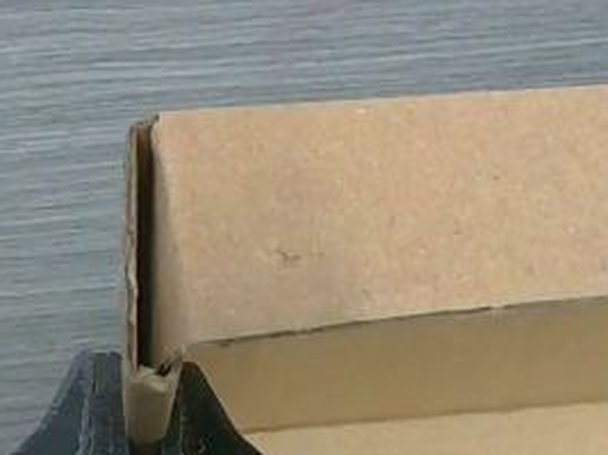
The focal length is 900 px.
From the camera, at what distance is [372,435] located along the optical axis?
0.760 feet

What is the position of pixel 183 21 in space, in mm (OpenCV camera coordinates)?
(-39, -66, 286)

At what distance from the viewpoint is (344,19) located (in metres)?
0.30

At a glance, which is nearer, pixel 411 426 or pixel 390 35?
pixel 411 426

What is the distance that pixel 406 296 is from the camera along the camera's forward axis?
0.11m

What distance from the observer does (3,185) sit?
25.1 centimetres

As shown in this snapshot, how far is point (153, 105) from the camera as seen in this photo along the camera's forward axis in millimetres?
272

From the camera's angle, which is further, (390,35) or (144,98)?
(390,35)

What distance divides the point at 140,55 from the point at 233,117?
6.66 inches

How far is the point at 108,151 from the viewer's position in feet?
0.86

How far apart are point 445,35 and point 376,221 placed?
0.664 ft

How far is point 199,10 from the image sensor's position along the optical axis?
11.38 inches

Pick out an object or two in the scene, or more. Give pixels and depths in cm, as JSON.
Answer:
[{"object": "box", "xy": [458, 203], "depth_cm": 11.6}]

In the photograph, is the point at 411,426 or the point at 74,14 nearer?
the point at 411,426

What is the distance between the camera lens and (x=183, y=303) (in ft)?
0.37

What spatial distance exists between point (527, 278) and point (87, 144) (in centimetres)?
17.8

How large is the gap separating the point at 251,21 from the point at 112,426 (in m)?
0.20

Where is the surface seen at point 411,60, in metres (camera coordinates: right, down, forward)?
(0.033, -0.053, 0.297)
